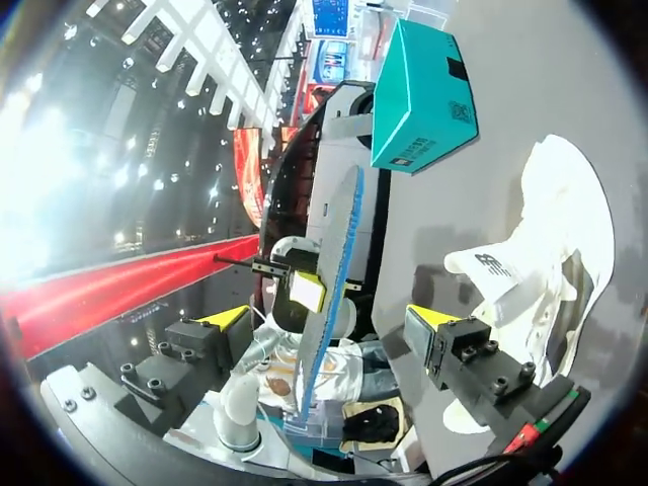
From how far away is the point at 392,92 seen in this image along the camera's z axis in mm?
584

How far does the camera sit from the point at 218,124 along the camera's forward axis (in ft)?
18.042

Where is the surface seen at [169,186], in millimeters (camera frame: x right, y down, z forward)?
(-4187, -1216, 4439)

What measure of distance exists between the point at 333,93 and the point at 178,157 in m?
4.547

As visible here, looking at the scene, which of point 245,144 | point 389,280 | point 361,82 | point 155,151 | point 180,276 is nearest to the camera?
point 389,280

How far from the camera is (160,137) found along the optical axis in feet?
12.201

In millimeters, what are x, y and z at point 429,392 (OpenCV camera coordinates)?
(208, 328, 315)

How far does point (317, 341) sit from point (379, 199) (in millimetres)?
2545

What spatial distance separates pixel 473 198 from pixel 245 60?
8.672 metres

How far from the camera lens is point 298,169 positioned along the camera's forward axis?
2637mm

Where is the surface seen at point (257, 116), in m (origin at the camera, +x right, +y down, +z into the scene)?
(-2.515, -4.113, 6.541)

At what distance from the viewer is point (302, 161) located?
2625mm

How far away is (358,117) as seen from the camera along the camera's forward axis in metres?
0.698

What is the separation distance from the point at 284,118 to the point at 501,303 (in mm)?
7682

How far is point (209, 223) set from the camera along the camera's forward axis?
20.300 feet

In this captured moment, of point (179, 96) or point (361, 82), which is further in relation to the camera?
point (179, 96)

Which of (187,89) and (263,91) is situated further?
(263,91)

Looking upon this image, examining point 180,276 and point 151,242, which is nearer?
point 151,242

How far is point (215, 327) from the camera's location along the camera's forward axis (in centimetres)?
7.0

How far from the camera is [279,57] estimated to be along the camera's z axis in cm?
614.5

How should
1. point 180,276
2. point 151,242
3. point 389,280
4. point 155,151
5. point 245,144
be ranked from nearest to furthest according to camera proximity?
point 389,280 < point 155,151 < point 151,242 < point 180,276 < point 245,144

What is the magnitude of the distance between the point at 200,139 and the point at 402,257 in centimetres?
655.2

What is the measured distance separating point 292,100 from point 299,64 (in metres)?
1.777
